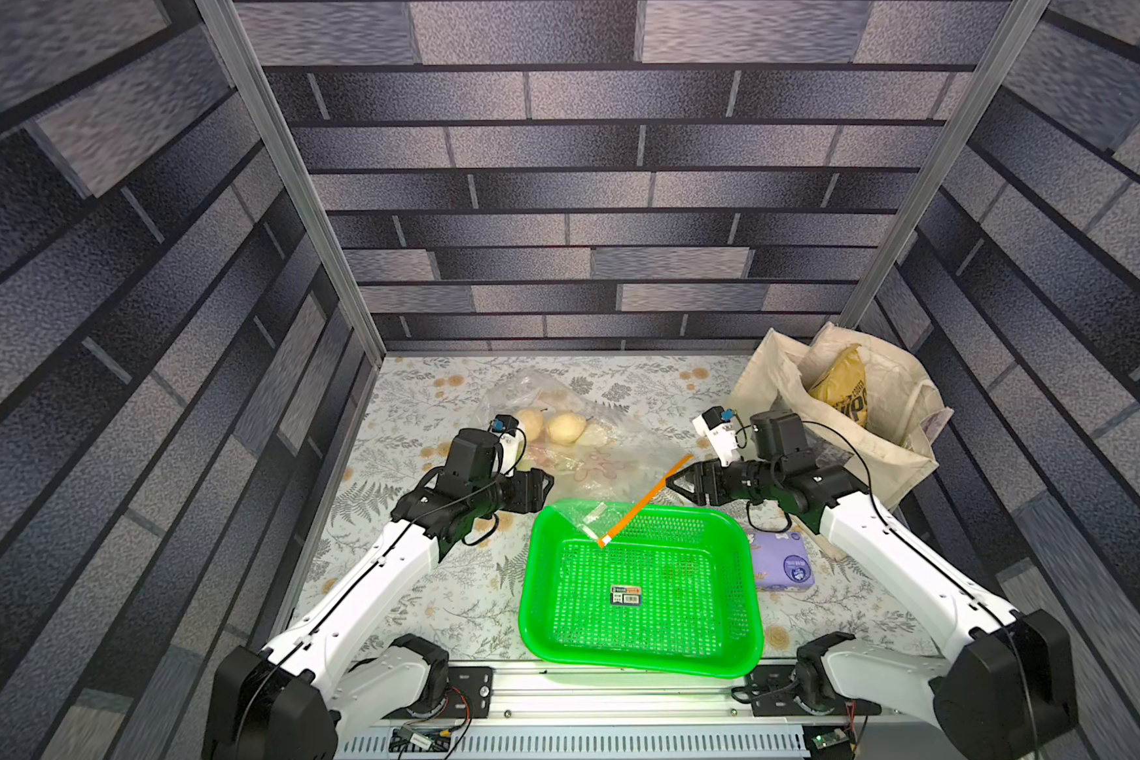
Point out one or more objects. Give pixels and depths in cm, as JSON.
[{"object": "purple tissue pack", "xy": [783, 560], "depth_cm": 82.8}]
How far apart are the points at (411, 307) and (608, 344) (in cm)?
50.6
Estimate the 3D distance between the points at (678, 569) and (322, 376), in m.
0.835
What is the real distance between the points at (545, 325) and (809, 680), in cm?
89.5
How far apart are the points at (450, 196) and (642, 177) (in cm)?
38.1
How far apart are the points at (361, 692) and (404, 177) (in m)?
0.852
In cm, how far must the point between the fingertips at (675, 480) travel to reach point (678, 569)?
19.5
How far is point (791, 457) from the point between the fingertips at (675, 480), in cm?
21.6
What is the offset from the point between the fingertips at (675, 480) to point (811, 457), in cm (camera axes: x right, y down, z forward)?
15.0, -6.0, -16.3
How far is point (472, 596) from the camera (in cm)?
85.9
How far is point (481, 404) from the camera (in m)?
1.010
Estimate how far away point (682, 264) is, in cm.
107.9
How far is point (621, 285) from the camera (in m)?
1.125
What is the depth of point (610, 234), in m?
1.023
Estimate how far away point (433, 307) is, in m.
1.160
